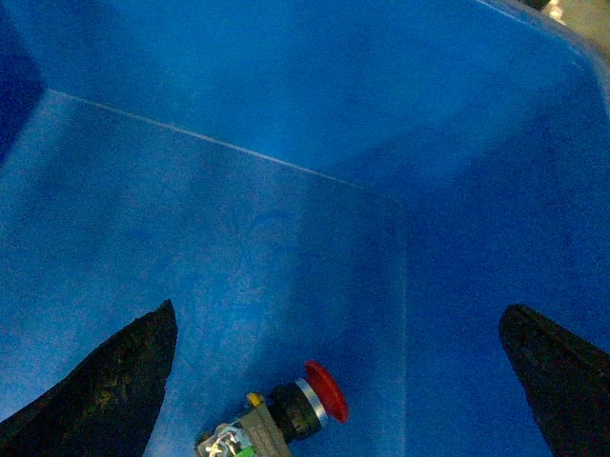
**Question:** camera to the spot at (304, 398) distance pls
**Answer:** 206 mm.

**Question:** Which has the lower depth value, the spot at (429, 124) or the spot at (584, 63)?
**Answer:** The spot at (584, 63).

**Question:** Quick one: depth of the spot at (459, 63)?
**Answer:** 201 mm.

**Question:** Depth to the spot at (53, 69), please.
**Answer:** 242 mm.

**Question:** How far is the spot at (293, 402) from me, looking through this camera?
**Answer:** 204 mm.

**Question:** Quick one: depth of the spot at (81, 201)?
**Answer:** 234 mm.

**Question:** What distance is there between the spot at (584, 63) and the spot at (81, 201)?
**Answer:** 291 mm.

